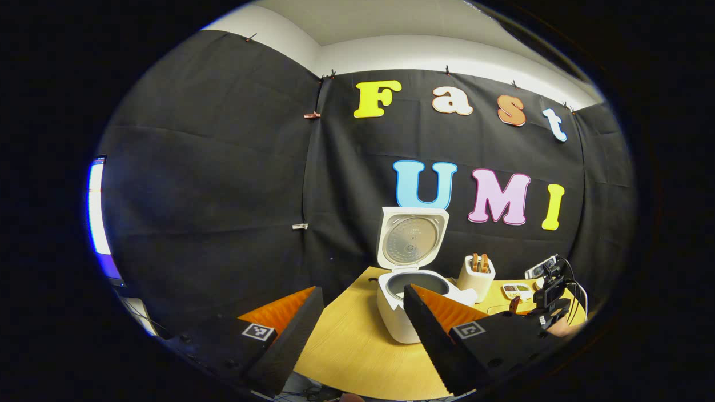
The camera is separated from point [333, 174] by 40.6 inches.
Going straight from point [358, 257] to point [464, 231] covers 23.6 inches.
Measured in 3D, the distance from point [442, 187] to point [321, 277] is 36.2 inches.
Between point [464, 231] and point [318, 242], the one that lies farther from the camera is point [318, 242].
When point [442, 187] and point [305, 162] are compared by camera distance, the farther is point [305, 162].
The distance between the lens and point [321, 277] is 40.9 inches.
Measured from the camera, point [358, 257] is 39.4 inches away.
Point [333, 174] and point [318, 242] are 18.5 inches apart.
